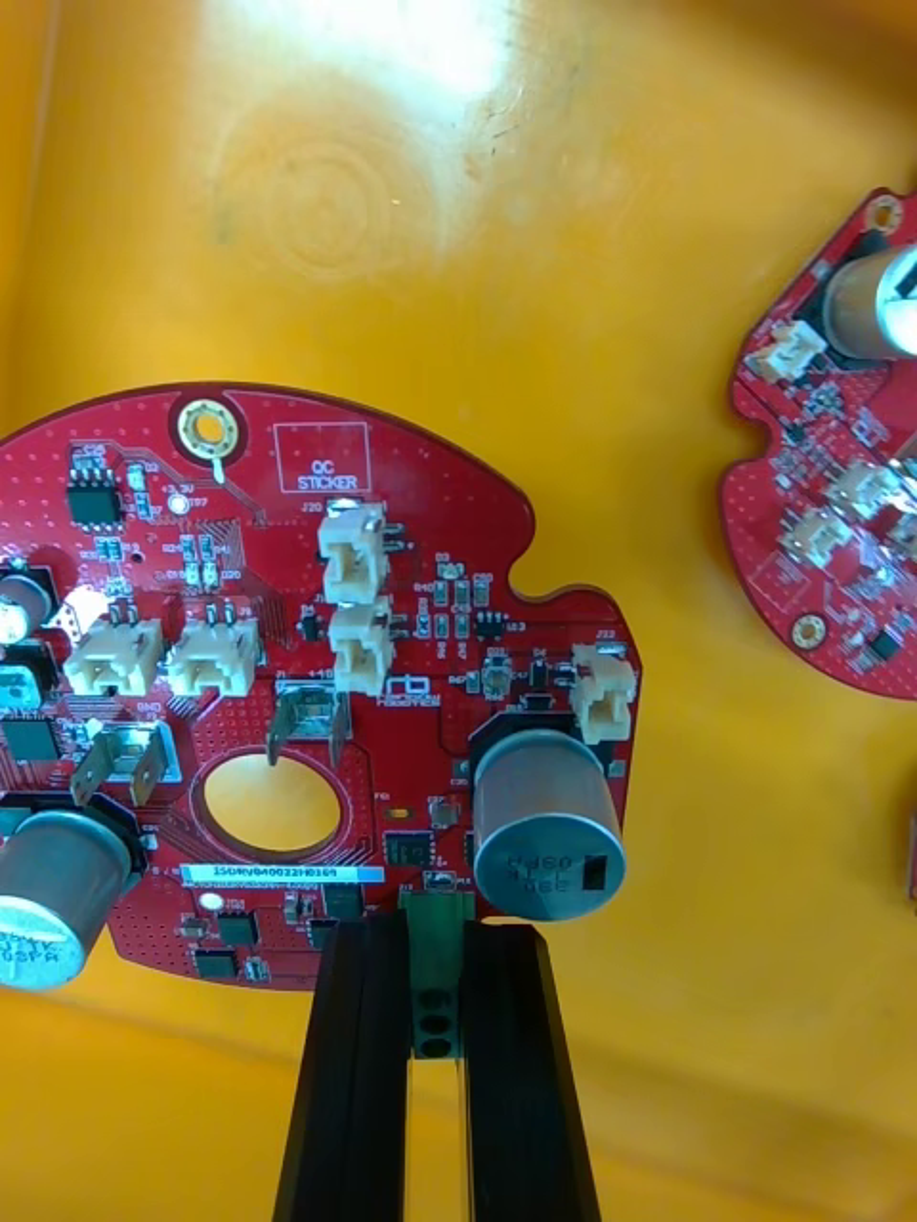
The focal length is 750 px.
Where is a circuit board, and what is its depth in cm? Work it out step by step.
Pixel: (826, 531)
Edges: (818, 252), (818, 669)
Span in pixels = 669 − 252 = 417 px
True span ≈ 7.3 cm
Depth = focal length × true span ÷ span in pixels = 750 × 7.3 ÷ 417 = 13.1 cm
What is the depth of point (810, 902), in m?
0.180
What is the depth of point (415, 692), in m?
0.100
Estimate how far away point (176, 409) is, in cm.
8.5
